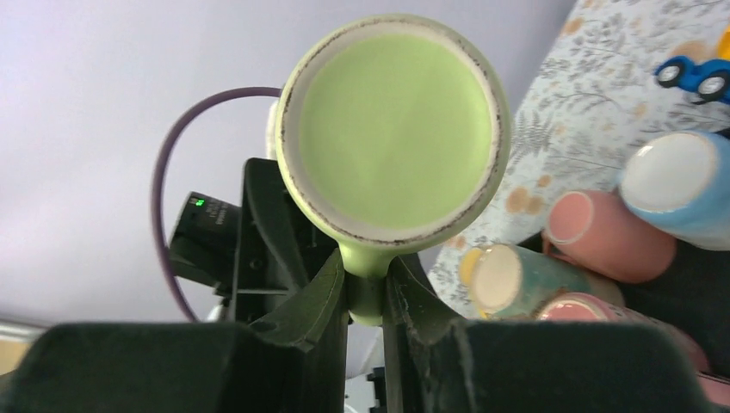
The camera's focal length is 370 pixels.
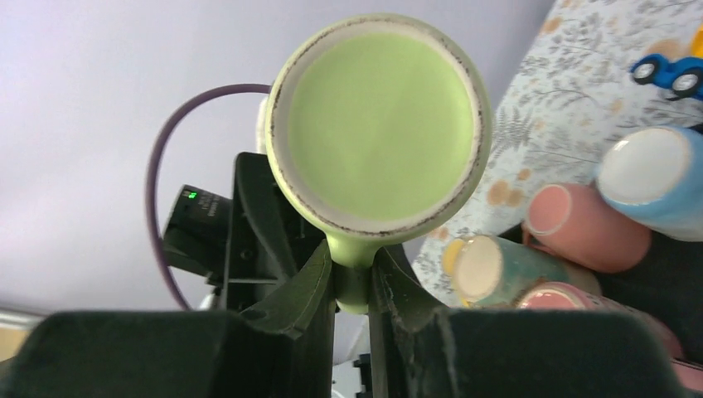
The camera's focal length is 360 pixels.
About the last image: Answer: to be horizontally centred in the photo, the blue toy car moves left.
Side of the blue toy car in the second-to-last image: right.
